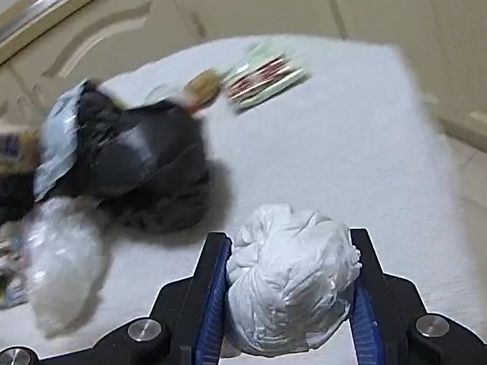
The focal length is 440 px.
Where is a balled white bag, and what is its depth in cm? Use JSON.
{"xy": [292, 291], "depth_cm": 9.1}
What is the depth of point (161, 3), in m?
1.029
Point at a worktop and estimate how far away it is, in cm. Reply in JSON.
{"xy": [350, 117], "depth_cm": 30.8}
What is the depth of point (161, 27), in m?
1.049
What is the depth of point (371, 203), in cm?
24.0
